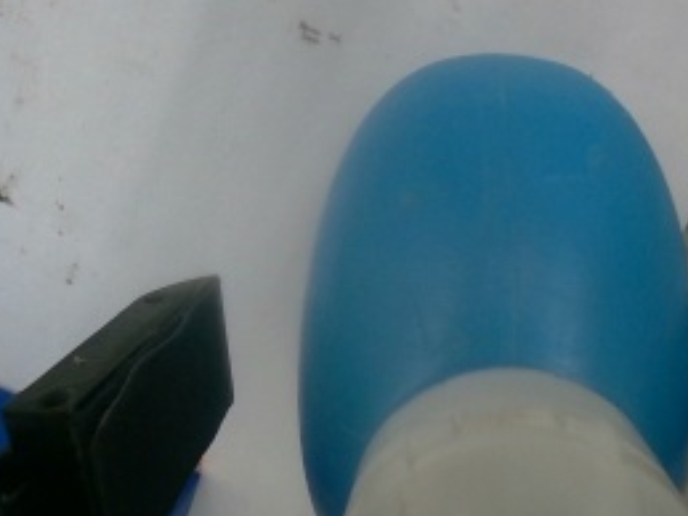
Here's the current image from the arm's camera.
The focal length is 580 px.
depth of the spot at pixel <216, 506>: 27 centimeters
camera range to the spot at pixel <676, 192>: 21 centimeters
the spot at pixel <410, 35>/the spot at pixel <144, 246> farther from lens: the spot at pixel <144, 246>
the spot at pixel <136, 107> distance from lens: 24 centimeters
the spot at pixel <3, 131> depth from viewpoint: 25 centimeters
the spot at pixel <487, 49> z-depth: 21 centimeters
the spot at pixel <676, 192> / the spot at pixel <144, 246> distance: 21 centimeters
